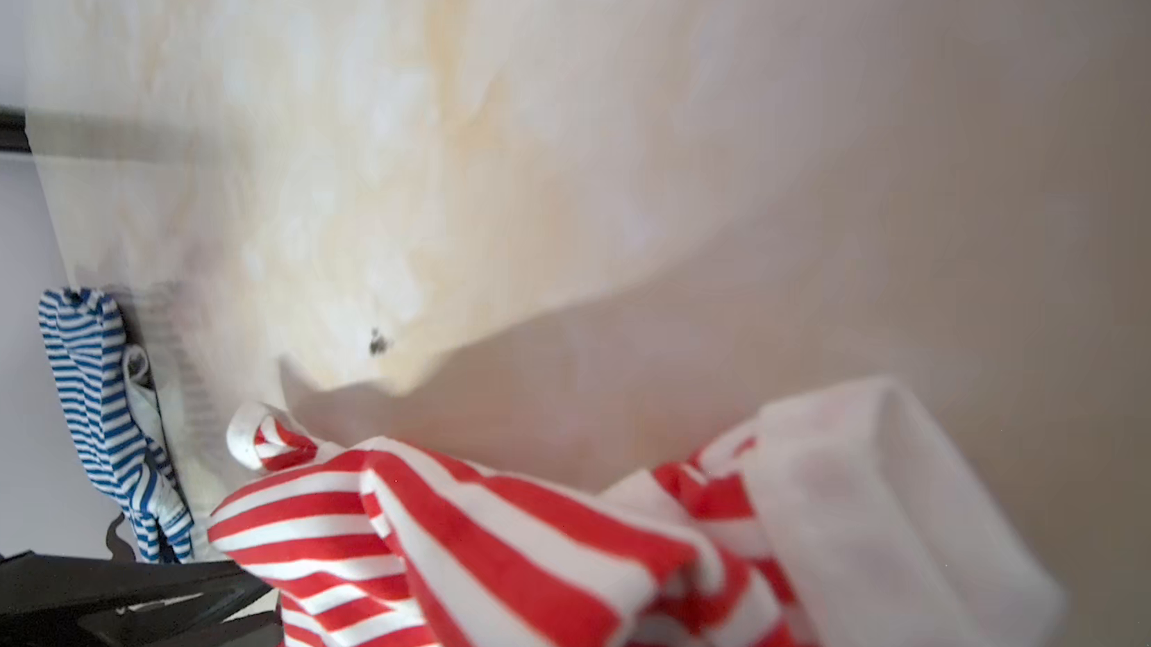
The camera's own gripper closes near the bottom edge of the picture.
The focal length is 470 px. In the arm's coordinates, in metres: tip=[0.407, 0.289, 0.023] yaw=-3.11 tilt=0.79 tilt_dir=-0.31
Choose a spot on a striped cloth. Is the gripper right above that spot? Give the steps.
Striped cloth: at (124, 460)
Spot straight below the gripper: (537, 612)
Error right in the image: about -0.320 m
Error up in the image: about -0.052 m, ignoring height (the point only appears above the landing spot because of the viewpoint)
Image right, in the arm's axes = (cos(yaw), sin(yaw)) = (cos(-3.11), sin(-3.11)) = (-1.000, -0.032)
Image up, in the arm's axes = (-sin(yaw), cos(yaw)) = (0.032, -1.000)
Move = error right * image right + error up * image up = -0.320 * (-1.000, -0.032) + (-0.052) * (0.032, -1.000) = (0.318, 0.062) m
New position = tip + move = (0.407, 0.289) + (0.318, 0.062) = (0.725, 0.351) m
Distance to move = sqrt(0.318^2 + 0.062^2) = 0.324 m
Lined up (within 0.02 m)? 0.324 >= 0.02, so no
